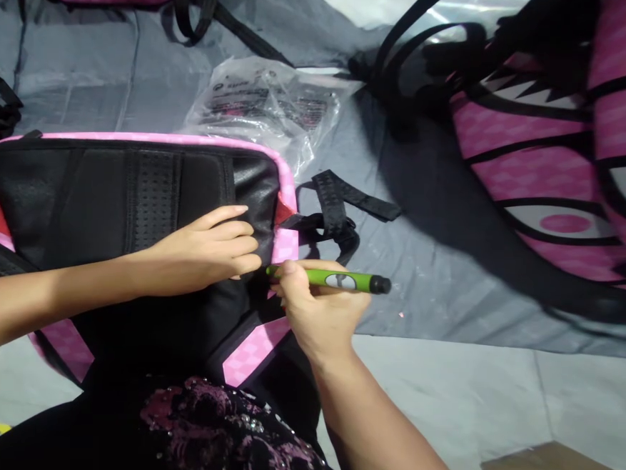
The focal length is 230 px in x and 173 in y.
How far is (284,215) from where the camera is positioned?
268mm

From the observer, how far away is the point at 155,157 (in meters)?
0.167

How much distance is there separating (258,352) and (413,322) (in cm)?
22.8

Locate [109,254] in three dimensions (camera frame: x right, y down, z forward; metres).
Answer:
(-0.206, 0.029, 0.184)

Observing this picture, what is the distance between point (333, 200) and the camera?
1.102 feet

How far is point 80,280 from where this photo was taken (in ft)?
0.413

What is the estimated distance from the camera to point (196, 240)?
0.180 meters

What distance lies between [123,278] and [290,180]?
21.7cm

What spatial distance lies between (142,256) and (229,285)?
0.126 m

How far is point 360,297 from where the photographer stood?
238 mm

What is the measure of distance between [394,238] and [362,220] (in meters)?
0.056

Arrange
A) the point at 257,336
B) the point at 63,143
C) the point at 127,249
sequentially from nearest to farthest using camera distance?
the point at 63,143, the point at 127,249, the point at 257,336

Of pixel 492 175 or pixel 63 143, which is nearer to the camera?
pixel 63 143

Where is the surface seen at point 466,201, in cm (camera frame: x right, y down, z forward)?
(19.9, -6.6, 50.3)

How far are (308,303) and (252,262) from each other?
0.222 feet

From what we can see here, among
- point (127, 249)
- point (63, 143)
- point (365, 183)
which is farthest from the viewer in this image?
point (365, 183)

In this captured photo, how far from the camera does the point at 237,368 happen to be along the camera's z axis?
273mm

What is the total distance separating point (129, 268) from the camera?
0.500 feet

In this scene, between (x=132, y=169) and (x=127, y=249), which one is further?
(x=127, y=249)

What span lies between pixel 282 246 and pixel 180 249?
13.4cm

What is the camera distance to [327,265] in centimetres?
24.8

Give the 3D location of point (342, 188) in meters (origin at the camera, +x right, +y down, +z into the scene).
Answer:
(0.038, -0.094, 0.423)
